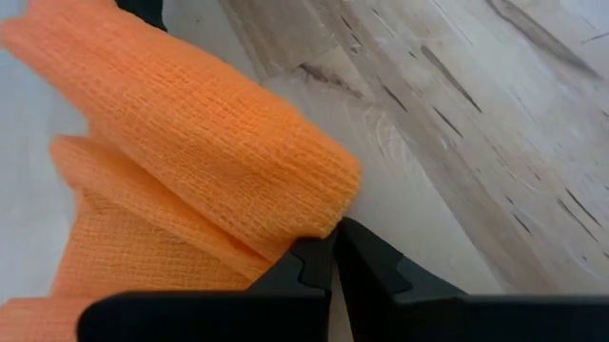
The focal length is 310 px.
> Could you estimate how far the spot at pixel <95, 290> is from the camera?
11.2 cm
> Answer this for the image: the spot at pixel <323, 288> closer to the camera than the spot at pixel <164, 244>? Answer yes or no.
yes
> What's the distance to the spot at pixel <458, 92> from the camera position?
11.7 cm
> please estimate depth for the spot at pixel <160, 206>
11.3 cm
> How far is it from the spot at pixel <164, 244> over to the spot at pixel <252, 196>?
4.4 cm
> distance from camera to the spot at pixel <252, 196>?
9.8 cm
> How far is the spot at pixel <347, 138> from the spot at pixel <458, 92>?
4.6 cm
> What's the camera depth reading for the spot at pixel <347, 138>?
11.6 cm
